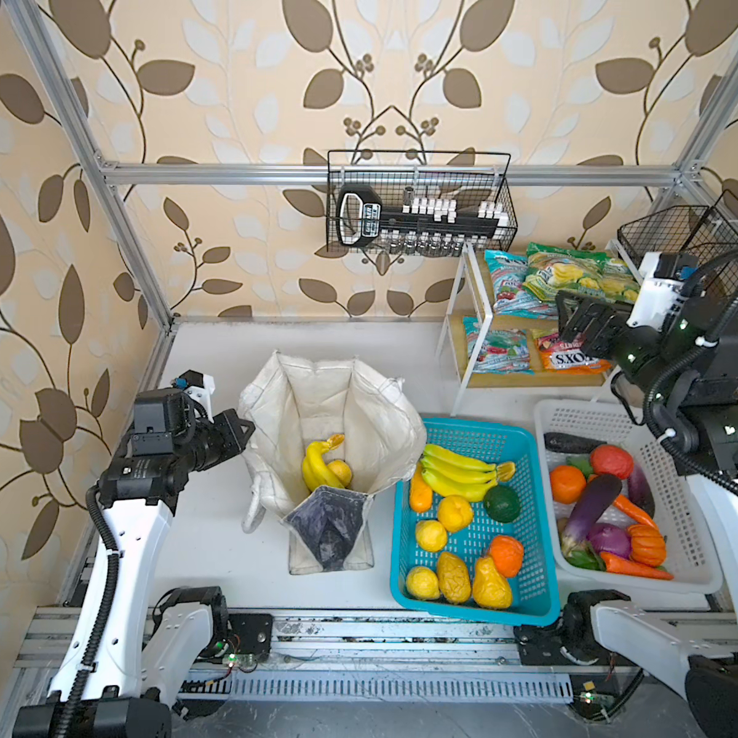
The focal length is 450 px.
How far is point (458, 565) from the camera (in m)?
0.786
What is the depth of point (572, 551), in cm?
78.0
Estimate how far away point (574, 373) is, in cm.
90.4
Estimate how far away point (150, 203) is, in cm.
100.3
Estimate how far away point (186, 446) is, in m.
0.612
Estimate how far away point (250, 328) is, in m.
1.226
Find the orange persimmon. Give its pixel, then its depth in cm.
(507, 551), 78.4 cm
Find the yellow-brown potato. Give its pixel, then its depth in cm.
(453, 573), 78.0 cm
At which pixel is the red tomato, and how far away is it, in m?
(607, 459), 0.896 m
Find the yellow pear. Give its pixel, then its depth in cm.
(492, 589), 74.7 cm
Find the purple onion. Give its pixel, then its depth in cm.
(639, 489), 89.1 cm
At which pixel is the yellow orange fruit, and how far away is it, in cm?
(455, 511), 84.1 cm
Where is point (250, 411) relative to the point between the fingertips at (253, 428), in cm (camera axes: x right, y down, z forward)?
-0.7, -2.7, 1.2
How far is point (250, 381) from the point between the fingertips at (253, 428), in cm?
7.9
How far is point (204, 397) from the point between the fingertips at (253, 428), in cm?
11.0
